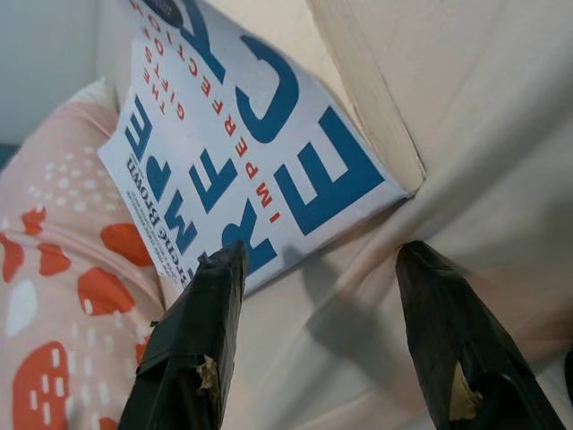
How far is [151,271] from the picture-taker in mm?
422

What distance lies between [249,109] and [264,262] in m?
0.062

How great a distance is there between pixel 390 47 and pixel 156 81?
142 mm

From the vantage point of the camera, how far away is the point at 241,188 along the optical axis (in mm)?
152

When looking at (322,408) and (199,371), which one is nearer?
(199,371)

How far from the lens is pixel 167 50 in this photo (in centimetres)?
17.1

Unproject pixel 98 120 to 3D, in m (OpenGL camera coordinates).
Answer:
(-0.311, 0.151, -0.601)

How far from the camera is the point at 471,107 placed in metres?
0.080

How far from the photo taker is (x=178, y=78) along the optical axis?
17.2 cm

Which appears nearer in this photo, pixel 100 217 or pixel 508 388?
pixel 508 388

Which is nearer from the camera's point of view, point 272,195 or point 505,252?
point 505,252

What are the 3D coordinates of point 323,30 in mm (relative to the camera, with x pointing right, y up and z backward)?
(11, 53, -107)

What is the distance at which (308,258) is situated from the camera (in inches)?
5.29

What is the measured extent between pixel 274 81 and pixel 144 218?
0.175 m

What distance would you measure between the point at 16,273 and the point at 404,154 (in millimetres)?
436

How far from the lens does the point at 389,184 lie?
9.3 cm

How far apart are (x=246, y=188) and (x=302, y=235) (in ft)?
0.120

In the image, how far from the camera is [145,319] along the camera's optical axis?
0.371m

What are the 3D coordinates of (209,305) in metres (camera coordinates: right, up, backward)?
(-0.016, -0.019, -0.075)

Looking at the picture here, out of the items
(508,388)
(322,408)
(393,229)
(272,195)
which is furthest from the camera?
(322,408)

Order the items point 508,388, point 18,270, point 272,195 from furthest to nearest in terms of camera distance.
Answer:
point 18,270, point 272,195, point 508,388

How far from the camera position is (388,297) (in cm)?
11.9

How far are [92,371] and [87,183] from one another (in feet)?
0.864
